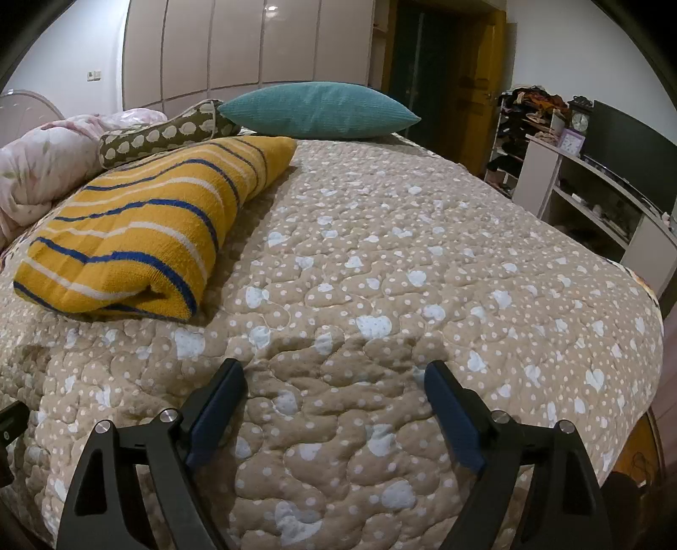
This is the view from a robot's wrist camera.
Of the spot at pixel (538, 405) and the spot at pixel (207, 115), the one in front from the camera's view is the spot at pixel (538, 405).
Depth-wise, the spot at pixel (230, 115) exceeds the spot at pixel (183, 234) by 31.9 cm.
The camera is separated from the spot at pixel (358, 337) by 12.6 cm.
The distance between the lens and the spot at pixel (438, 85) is 215.1 cm.
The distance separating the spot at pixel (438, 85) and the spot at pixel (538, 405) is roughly 341.6 cm.
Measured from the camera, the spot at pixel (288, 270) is 16.0 cm away.
